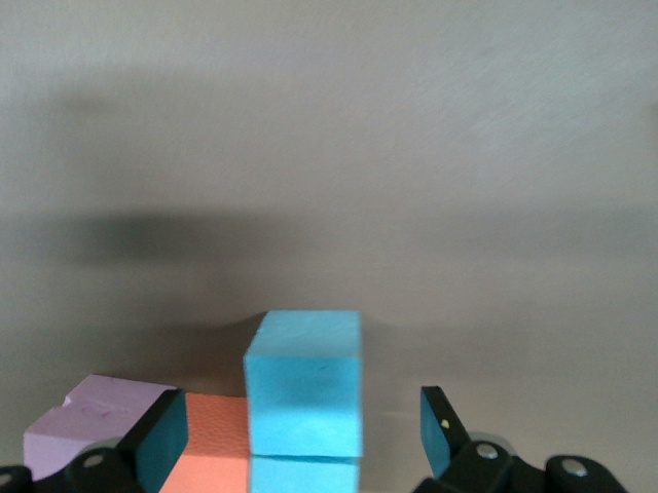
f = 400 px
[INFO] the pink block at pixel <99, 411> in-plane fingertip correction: 12.7 centimetres left; 4.6 centimetres down
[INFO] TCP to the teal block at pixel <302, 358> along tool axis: 2.8 centimetres
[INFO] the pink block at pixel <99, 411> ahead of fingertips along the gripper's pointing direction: 6.8 centimetres
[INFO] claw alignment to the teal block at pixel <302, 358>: 0.3 centimetres left; 0.3 centimetres up
